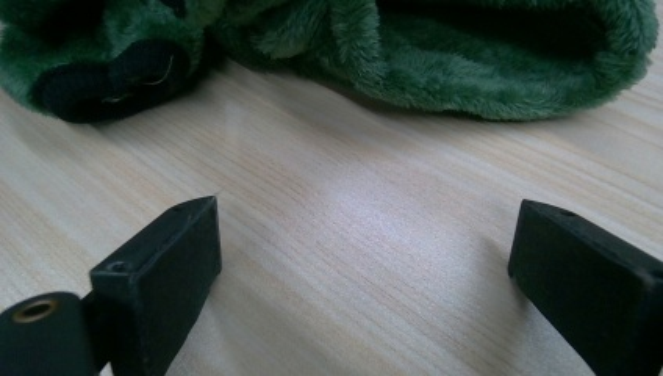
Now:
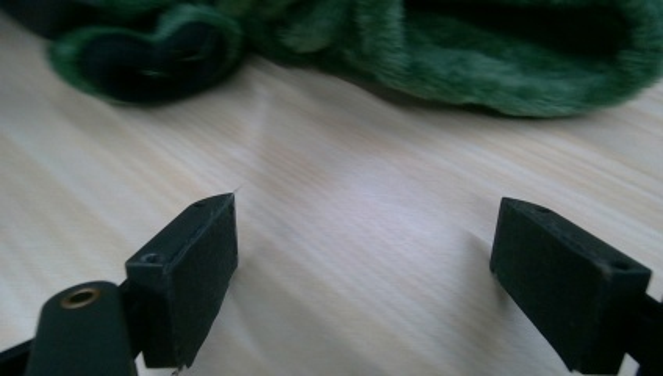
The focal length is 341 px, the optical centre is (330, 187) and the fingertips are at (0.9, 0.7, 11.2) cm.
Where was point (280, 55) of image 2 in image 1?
[254, 61]
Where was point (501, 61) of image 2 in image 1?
[480, 64]
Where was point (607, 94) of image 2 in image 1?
[586, 96]
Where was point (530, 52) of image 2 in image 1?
[509, 53]
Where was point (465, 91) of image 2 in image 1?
[444, 99]
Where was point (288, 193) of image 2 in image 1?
[261, 199]
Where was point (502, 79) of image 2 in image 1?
[481, 83]
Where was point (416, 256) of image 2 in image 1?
[395, 264]
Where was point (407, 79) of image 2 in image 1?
[385, 88]
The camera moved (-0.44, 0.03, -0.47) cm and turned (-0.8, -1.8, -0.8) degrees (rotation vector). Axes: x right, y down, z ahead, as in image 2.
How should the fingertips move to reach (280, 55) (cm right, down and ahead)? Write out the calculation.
In image 1: (254, 61)
Lens distortion: small
Corrected for the turn = (254, 61) rotated by (0.8, 1.8, 0.8) degrees = (267, 55)
Parallax in x = 267 - 280 = -13 px
Pixels from centre = 267 - 330 = -63 px
Depth = (focal length * move right - pixels from centre * move ahead) / parallax = (341 * (-0.44) - (-63) * (-0.47)) / (-13) = (-150.04 - 29.61) / (-13) = -179.65 / (-13) = 13.8 cm
Right of the camera = (x - centre x) * depth / focal length = (280 - 330) * 13.8 / 341 = -2.0 cm
Down from the camera = (y - centre y) * depth / focal length = (55 - 187) * 13.8 / 341 = -5.3 cm
From the fingertips = (right, down, depth) - fingertips = (-2.0, -5.3, 13.8) - (0.9, 0.7, 11.2) = (-2.9, -6.0, 2.6) cm
Between the fingers? no
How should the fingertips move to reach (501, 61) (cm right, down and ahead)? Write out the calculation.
In image 1: (480, 64)
Lens distortion: small
Corrected for the turn = (480, 64) rotated by (0.8, 1.8, 0.8) degrees = (496, 59)
Parallax in x = 496 - 501 = -5 px, too small to triangulate
Depth by eye ≈ 13.3 cm
Right of the camera = (x - centre x) * depth / focal length = (501 - 330) * 13.3 / 341 = 6.7 cm
Down from the camera = (y - centre y) * depth / focal length = (61 - 187) * 13.3 / 341 = -4.9 cm
From the fingertips = (right, down, depth) - fingertips = (6.7, -4.9, 13.3) - (0.9, 0.7, 11.2) = (5.8, -5.6, 2.1) cm
Between the fingers? no
